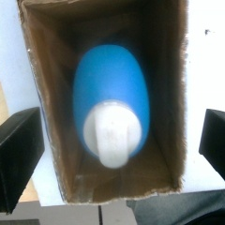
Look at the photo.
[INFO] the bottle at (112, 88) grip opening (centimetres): 5.1
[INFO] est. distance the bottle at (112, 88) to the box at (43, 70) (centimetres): 4.9
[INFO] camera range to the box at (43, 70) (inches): 5.4
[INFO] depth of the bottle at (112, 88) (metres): 0.125
